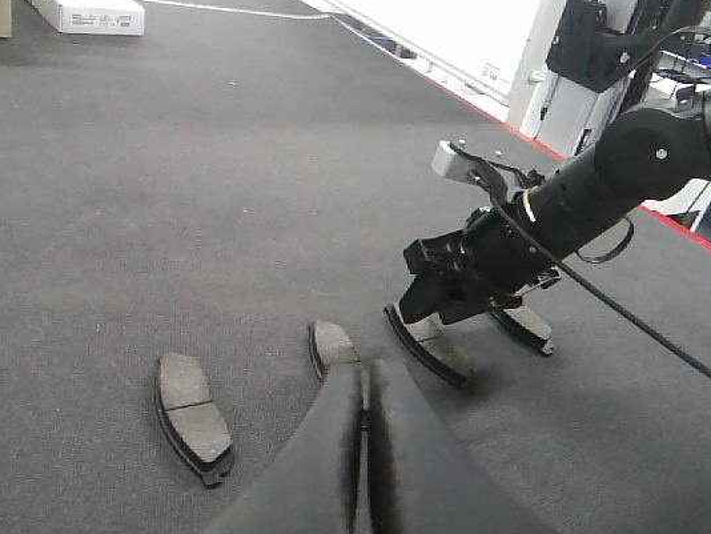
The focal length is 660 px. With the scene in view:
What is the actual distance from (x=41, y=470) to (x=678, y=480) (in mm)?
443

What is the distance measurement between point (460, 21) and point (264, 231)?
85.2 centimetres

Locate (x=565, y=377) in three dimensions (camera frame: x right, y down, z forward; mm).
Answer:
(183, 97, 576)

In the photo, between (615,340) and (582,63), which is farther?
(582,63)

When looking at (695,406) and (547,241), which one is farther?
(695,406)

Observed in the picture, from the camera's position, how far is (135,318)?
513 mm

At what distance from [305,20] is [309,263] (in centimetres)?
104.5

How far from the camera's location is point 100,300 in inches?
20.55

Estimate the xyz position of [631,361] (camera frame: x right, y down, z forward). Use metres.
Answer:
(0.261, 0.089, 0.623)

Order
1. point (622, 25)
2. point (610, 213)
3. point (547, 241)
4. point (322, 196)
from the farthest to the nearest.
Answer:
point (622, 25), point (322, 196), point (547, 241), point (610, 213)

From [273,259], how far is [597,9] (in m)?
1.314

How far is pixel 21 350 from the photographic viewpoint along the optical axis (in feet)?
1.507

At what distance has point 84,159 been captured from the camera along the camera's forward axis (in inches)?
28.00

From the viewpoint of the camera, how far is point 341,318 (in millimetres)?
575

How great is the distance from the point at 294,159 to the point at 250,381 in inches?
16.59

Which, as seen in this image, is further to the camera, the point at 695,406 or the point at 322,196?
the point at 322,196

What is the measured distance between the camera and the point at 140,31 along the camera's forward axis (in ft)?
3.662

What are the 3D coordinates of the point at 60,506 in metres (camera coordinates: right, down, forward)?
(-0.162, 0.131, 0.370)

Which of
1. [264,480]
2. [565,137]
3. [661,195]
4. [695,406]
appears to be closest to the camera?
[264,480]

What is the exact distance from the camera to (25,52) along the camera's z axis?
36.80 inches

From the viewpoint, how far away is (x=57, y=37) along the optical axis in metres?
1.014

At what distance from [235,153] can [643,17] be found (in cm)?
115.5

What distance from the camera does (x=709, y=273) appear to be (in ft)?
2.711
